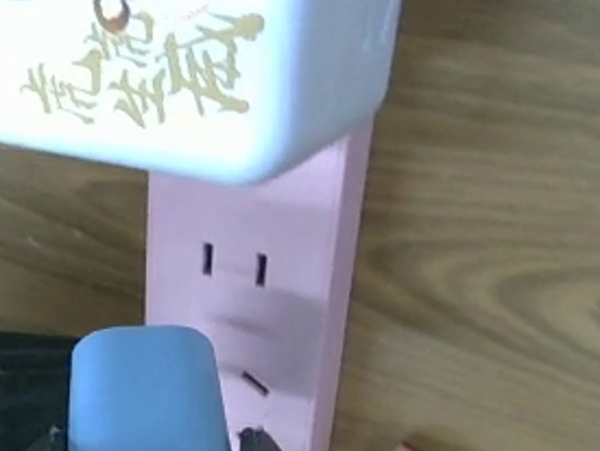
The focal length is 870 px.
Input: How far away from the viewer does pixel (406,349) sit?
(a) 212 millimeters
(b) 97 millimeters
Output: (a)
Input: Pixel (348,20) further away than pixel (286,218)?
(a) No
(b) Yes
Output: (a)
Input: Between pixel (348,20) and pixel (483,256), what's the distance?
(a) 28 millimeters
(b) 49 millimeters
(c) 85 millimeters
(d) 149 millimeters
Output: (c)
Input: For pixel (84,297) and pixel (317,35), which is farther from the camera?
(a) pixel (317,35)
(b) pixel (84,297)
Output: (b)
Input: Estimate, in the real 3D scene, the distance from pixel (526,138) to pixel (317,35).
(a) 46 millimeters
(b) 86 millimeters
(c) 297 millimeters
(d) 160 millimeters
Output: (b)
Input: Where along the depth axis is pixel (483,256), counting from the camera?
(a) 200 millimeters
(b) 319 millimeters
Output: (a)
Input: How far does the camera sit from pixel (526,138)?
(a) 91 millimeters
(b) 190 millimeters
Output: (b)
